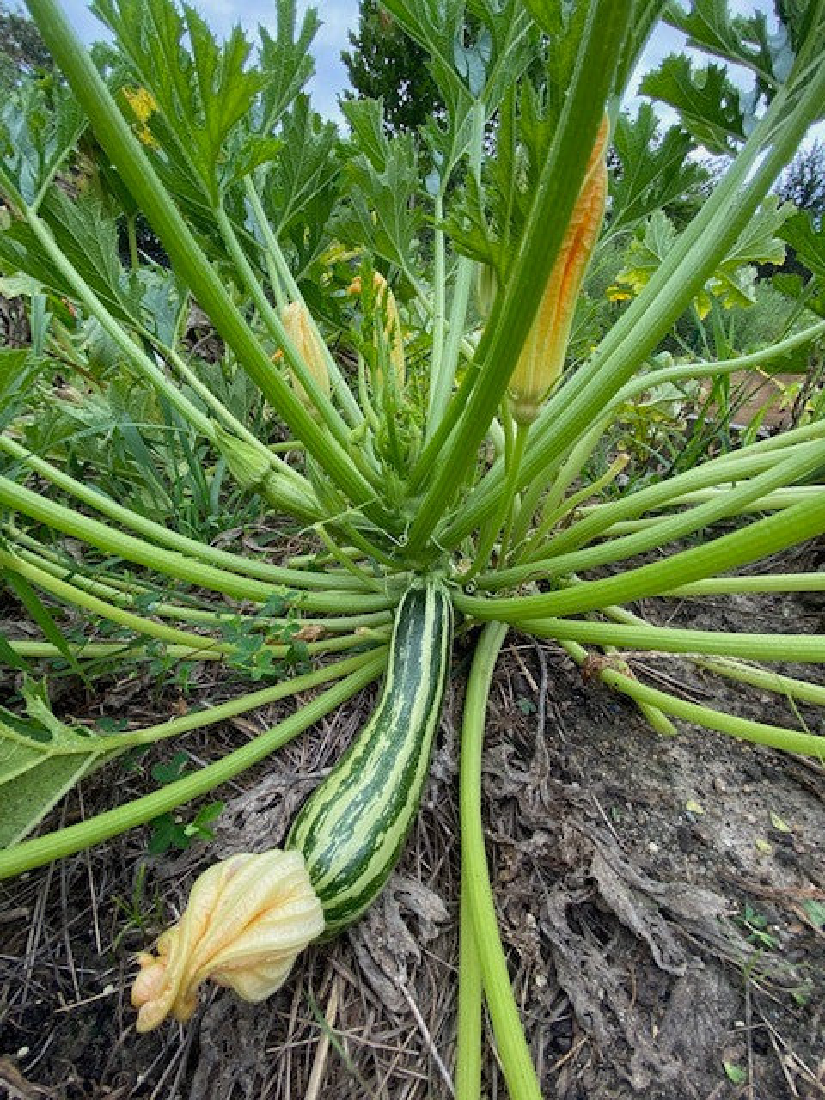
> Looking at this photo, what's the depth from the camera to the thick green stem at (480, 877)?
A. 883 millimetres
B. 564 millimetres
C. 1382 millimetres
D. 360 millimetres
D. 360 millimetres
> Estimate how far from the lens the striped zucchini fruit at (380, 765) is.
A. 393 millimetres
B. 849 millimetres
A. 393 millimetres
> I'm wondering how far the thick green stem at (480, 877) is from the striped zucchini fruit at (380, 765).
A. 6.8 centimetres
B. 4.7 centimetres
A. 6.8 centimetres
